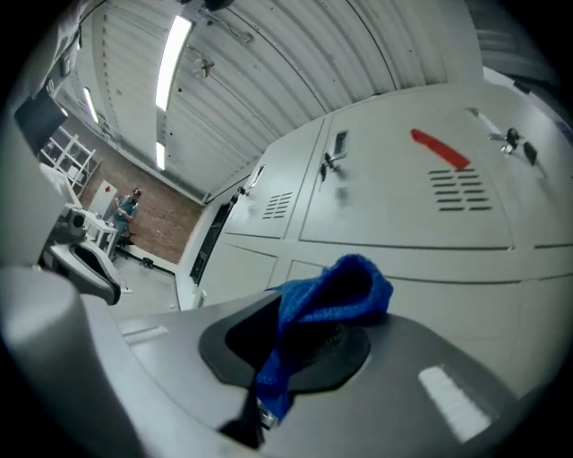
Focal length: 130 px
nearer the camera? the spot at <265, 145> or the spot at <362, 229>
The spot at <362, 229>.

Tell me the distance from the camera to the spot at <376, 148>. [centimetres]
18.5 cm.

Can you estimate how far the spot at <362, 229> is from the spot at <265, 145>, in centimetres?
207.3 cm.

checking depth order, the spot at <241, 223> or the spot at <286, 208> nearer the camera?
The spot at <286, 208>.

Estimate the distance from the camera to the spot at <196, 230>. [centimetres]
355.7 cm.

